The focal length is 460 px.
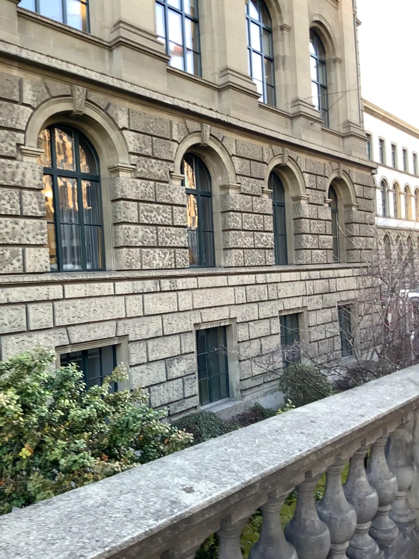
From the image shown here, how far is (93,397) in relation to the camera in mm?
2391

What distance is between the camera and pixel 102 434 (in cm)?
227

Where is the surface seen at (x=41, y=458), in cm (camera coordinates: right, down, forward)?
(-73, 80, 201)

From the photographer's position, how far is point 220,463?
1.51 metres

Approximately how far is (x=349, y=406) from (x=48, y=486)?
140 cm

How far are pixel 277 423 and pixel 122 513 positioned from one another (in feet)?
2.91

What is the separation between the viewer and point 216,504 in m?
1.41

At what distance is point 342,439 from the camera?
2002 mm

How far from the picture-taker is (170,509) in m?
1.23

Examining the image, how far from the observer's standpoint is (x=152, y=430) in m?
2.44

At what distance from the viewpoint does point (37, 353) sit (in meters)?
2.23

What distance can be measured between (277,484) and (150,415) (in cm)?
92

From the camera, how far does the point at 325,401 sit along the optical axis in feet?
7.70

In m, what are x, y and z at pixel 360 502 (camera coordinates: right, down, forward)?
(0.79, 1.19, 2.40)

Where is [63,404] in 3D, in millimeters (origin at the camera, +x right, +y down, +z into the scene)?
(-688, 618, 2186)
